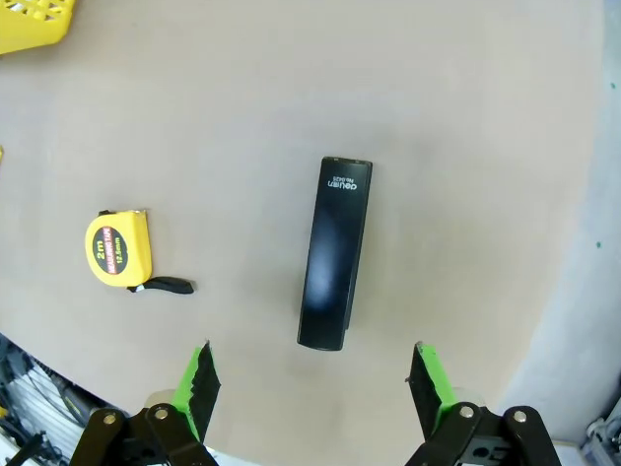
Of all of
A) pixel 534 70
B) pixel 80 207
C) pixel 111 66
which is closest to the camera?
pixel 534 70

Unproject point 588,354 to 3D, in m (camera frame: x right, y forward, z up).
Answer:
(1.169, 1.111, -0.497)

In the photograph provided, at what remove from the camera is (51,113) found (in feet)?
0.855

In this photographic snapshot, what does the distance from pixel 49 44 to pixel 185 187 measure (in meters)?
0.223

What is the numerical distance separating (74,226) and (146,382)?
16.3 centimetres

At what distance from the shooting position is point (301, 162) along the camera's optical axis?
23.8cm

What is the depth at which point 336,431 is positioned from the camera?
0.908ft

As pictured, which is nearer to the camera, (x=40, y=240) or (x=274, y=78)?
(x=274, y=78)

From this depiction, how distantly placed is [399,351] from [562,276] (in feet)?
3.924

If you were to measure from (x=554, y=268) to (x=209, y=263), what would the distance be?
262mm

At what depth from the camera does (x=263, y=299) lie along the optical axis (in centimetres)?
26.1

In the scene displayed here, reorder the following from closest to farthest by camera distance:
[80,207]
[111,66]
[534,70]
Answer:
1. [534,70]
2. [111,66]
3. [80,207]

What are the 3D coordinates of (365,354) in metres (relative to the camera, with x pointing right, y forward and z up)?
(0.041, 0.258, -0.091)

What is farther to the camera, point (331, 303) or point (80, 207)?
point (80, 207)

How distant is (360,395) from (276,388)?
6.9 centimetres

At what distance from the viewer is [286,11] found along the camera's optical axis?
0.217 m

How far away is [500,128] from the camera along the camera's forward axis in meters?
0.213

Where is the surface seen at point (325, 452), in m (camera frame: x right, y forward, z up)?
(0.014, 0.284, -0.200)

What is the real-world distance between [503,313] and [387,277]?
0.095 metres

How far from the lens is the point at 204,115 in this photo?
0.241m

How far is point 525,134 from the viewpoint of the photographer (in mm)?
211

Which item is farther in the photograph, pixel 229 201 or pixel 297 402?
pixel 297 402

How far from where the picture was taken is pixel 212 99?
0.779ft
